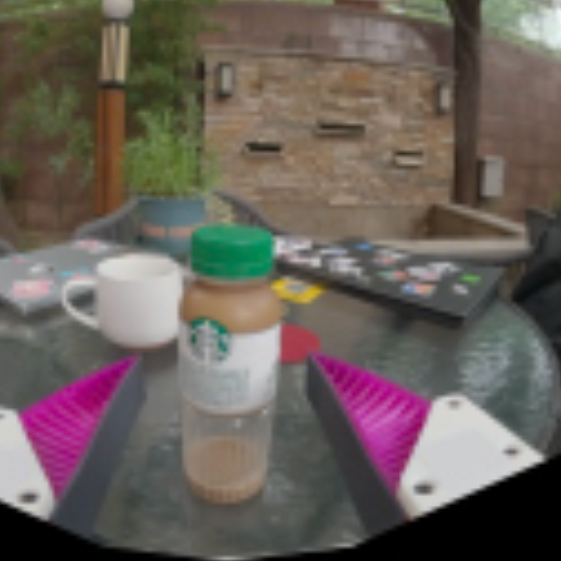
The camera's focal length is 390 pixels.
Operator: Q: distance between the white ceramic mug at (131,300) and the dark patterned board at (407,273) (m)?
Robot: ~0.4 m
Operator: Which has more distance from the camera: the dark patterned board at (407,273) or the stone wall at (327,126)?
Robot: the stone wall
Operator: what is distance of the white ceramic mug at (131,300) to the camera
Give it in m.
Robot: ~0.4 m
